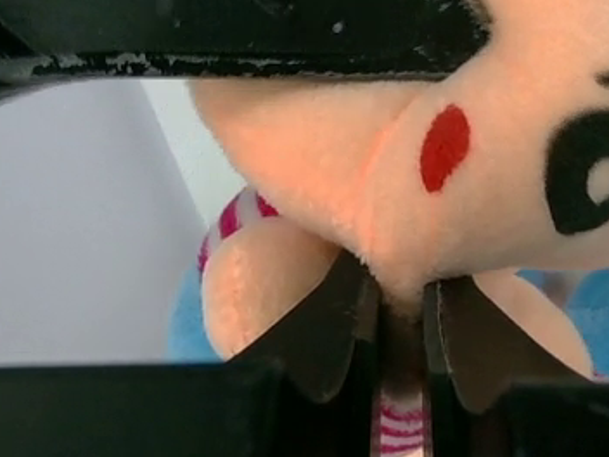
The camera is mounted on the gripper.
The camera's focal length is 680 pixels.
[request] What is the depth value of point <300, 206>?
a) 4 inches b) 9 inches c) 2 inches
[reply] a)
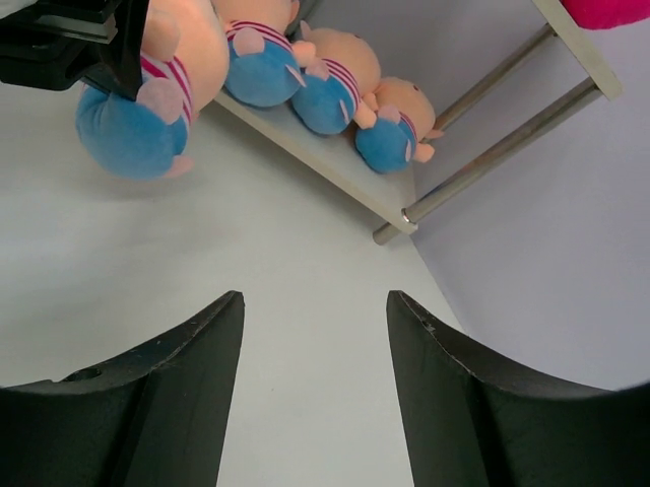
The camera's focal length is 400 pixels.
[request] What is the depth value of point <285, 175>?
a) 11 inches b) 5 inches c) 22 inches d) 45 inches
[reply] c)
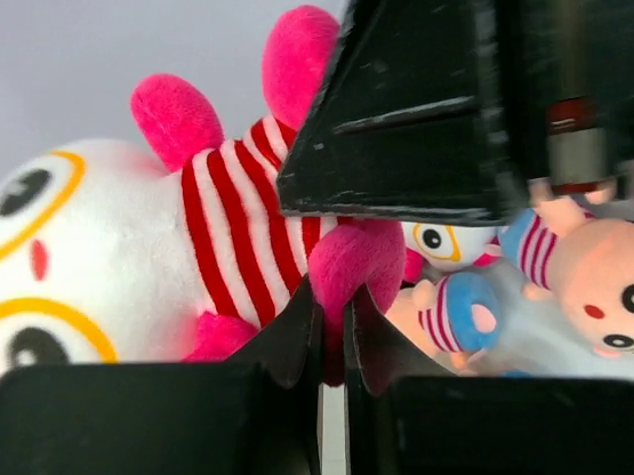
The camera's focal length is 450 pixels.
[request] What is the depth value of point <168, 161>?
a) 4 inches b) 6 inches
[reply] b)
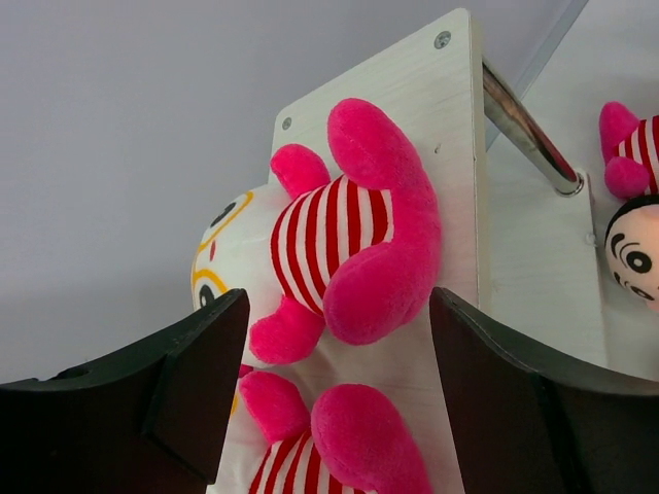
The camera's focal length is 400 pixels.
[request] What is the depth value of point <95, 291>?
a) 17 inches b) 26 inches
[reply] a)
